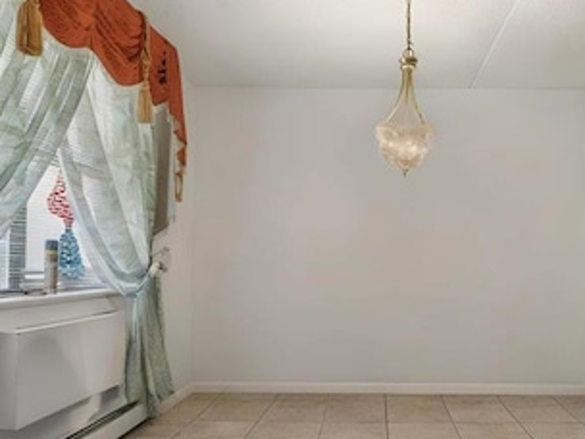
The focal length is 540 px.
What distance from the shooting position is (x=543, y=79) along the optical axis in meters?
4.18

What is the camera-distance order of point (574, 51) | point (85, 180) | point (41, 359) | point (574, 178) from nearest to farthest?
point (41, 359) < point (85, 180) < point (574, 51) < point (574, 178)

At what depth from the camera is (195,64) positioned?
170 inches

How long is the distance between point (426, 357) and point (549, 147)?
6.75ft

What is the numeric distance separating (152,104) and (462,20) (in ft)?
6.56

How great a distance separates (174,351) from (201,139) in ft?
5.79

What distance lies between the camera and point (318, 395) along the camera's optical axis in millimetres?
4390

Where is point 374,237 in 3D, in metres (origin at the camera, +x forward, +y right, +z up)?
(4.52, 0.71, -0.16)

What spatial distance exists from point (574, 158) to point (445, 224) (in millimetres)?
1222

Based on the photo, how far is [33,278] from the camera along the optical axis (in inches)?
118

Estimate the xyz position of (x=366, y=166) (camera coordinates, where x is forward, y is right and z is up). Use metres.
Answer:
(4.56, 0.65, 0.44)

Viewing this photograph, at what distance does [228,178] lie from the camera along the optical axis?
15.5 ft

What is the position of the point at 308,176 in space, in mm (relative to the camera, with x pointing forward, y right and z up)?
(4635, 166, 358)

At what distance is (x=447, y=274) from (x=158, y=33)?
9.21 feet

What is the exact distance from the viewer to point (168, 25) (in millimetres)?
3671

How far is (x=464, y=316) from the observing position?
436cm

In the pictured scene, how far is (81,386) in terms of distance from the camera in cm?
286

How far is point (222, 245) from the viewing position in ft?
15.4

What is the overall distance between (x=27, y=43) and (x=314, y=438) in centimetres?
254

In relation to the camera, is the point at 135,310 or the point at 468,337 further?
the point at 468,337

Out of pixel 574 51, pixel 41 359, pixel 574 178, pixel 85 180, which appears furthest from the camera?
pixel 574 178

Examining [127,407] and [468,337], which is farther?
[468,337]

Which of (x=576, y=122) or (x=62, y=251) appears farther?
(x=576, y=122)
